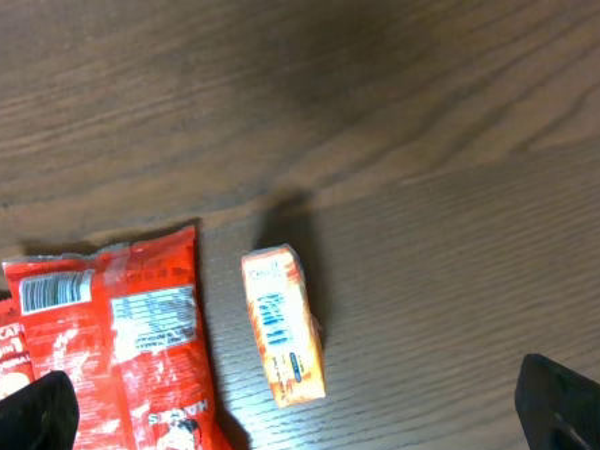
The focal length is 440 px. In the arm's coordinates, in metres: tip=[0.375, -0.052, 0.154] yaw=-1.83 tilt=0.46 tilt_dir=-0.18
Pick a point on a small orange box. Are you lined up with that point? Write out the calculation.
Small orange box: at (279, 310)
Where the gripper would land: (295, 322)
Offset right in the picture ≈ -0.008 m
Offset up in the picture ≈ 0.006 m
Picture right, in the arm's axes = (cos(yaw), sin(yaw)) = (cos(-1.83), sin(-1.83)) = (-0.256, -0.967)
Picture up, in the arm's axes = (-sin(yaw), cos(yaw)) = (0.967, -0.256)
Move = offset right × picture right + offset up × picture up = -0.008 × (-0.256, -0.967) + 0.006 × (0.967, -0.256) = (0.008, 0.006) m
Goal = tip + move = (0.375, -0.052) + (0.008, 0.006) = (0.383, -0.046) m
Length of the move = √(0.008² + 0.006²) = 0.010 m
Lined up (within 0.02 m)? 0.010 < 0.02, so yes
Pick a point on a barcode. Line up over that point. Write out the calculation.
Barcode: at (60, 289)
Where the gripper would land: (295, 322)
Offset right in the picture ≈ -0.128 m
Offset up in the picture ≈ 0.013 m
Picture right, in the arm's axes = (cos(yaw), sin(yaw)) = (cos(-1.83), sin(-1.83)) = (-0.256, -0.967)
Picture up, in the arm's axes = (-sin(yaw), cos(yaw)) = (0.967, -0.256)
Move = offset right × picture right + offset up × picture up = -0.128 × (-0.256, -0.967) + 0.013 × (0.967, -0.256) = (0.045, 0.120) m
Goal = tip + move = (0.375, -0.052) + (0.045, 0.120) = (0.420, 0.068) m
Length of the move = √(0.045² + 0.120²) = 0.128 m
Lined up already (within 0.02 m)? 0.128 ≥ 0.02, so no
